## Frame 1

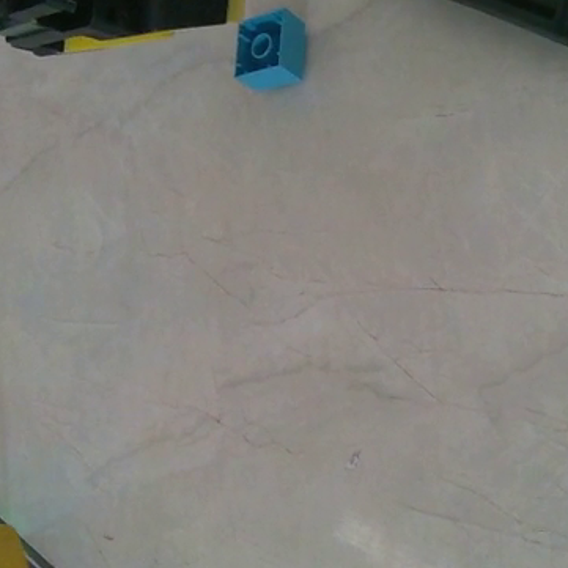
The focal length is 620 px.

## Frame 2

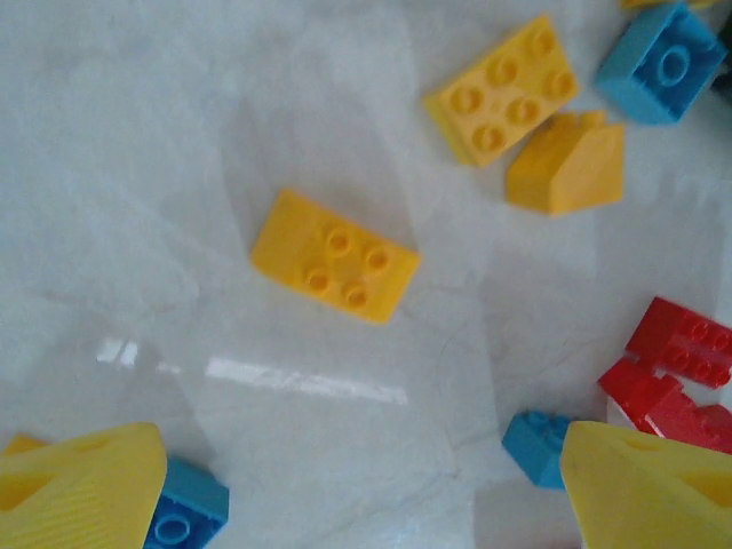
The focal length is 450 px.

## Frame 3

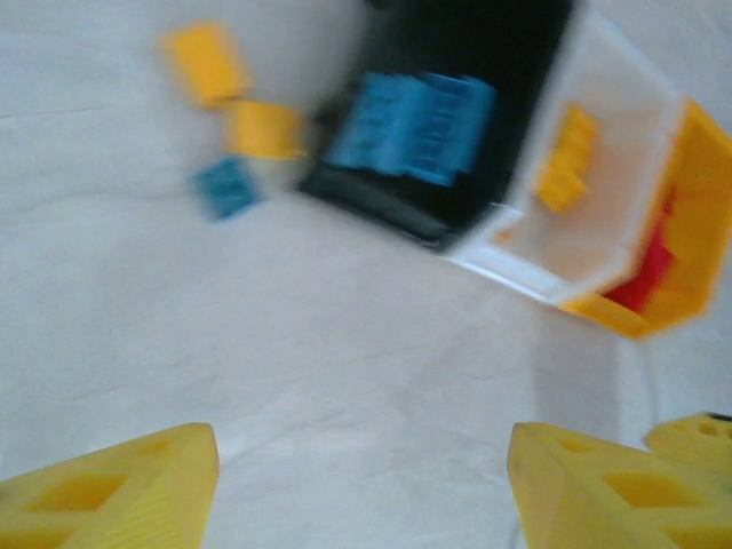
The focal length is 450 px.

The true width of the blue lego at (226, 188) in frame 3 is 3.2 cm.
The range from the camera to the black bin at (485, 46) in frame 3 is 31.3 cm.
